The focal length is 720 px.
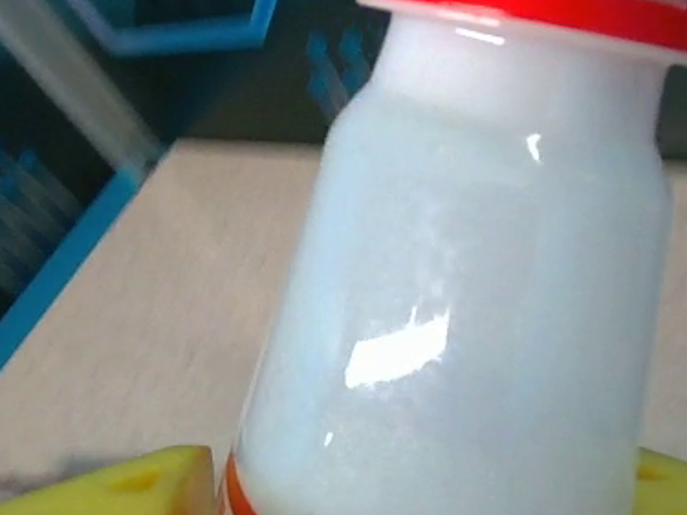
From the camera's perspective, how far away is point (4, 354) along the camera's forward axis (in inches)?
29.22

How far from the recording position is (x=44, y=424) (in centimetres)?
64.5

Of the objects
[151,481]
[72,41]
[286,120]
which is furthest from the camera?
[72,41]

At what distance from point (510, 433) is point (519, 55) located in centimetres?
3.2

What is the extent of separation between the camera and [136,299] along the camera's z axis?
703mm

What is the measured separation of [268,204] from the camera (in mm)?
711

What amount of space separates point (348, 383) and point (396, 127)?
23 mm

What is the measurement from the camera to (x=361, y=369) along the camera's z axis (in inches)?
2.51

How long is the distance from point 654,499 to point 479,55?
0.158ft

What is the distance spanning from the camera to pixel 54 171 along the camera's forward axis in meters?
0.82

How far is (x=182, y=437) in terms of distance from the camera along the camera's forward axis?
0.57m

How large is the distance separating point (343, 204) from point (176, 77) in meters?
0.73

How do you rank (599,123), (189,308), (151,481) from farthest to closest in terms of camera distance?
(189,308) > (151,481) > (599,123)

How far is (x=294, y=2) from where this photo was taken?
1.916 ft

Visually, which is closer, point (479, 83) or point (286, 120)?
point (479, 83)

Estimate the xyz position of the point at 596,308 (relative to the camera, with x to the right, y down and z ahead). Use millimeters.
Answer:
(21, 4, 60)

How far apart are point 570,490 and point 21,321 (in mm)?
792

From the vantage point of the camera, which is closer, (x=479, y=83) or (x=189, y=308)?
(x=479, y=83)

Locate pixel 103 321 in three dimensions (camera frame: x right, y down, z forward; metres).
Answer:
(-0.230, 0.061, 0.702)

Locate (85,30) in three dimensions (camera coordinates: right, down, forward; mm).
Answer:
(-273, -241, 754)

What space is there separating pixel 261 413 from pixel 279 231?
60.8cm

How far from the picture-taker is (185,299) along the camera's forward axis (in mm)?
673

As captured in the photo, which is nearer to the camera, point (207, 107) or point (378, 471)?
point (378, 471)
